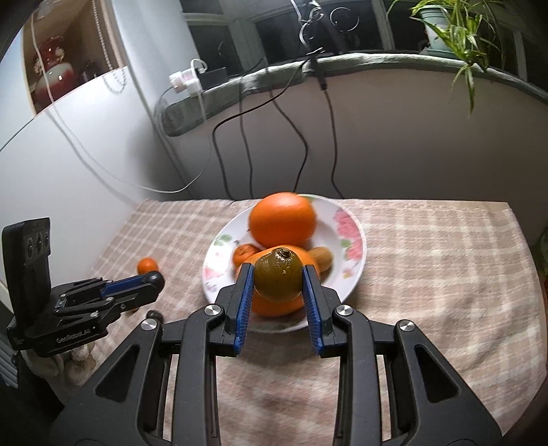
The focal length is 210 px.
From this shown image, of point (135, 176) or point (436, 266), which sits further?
point (135, 176)

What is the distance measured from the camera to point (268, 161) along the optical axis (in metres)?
0.469

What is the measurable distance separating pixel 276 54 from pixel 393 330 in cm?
127.1

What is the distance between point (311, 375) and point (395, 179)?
38.0 centimetres

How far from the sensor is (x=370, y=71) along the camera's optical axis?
25.9 cm

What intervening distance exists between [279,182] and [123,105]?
492 mm

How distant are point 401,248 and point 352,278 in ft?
0.282

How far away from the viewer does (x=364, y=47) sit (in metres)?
0.726

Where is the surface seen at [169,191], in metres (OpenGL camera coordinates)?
(-0.334, 0.081, -0.598)

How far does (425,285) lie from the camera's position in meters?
0.166

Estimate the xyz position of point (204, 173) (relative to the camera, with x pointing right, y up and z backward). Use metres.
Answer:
(-0.205, 0.126, -0.575)

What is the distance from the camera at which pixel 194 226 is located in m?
0.351

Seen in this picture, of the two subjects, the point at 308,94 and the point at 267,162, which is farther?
the point at 267,162

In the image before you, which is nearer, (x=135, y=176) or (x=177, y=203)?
(x=177, y=203)

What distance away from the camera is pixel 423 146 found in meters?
0.303

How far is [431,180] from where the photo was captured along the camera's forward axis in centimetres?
33.8

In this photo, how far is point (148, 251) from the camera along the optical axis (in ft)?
1.112

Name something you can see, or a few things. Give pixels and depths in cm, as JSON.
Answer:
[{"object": "olive-green fruit", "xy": [279, 274], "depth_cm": 11.6}]
